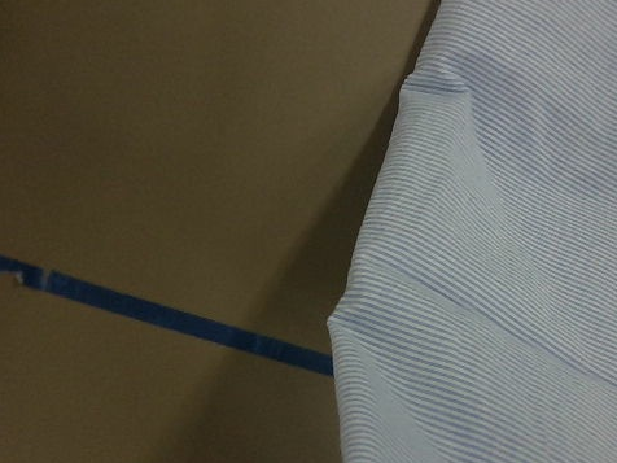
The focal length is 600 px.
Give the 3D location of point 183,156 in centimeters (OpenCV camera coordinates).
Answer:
(-5.7, -3.4, 28.2)

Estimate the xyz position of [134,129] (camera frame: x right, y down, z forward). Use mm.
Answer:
(-78, -46, 279)

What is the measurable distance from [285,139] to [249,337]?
94 mm

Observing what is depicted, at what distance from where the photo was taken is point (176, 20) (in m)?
0.280

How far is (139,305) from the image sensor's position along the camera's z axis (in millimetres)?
276

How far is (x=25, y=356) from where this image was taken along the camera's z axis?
0.892 ft

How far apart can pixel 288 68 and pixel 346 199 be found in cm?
6.6

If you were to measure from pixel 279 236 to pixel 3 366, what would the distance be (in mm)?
134

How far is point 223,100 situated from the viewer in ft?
0.928

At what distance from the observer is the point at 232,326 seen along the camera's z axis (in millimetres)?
280

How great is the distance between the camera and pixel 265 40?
0.284 metres

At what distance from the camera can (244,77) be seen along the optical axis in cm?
28.3

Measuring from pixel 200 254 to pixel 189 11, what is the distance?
0.109m

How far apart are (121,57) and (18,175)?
68 millimetres

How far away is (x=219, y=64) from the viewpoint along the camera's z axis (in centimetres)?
28.2

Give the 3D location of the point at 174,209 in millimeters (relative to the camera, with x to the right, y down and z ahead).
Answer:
(-61, -10, 282)

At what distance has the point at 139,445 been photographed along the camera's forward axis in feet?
0.910

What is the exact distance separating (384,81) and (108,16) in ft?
0.413
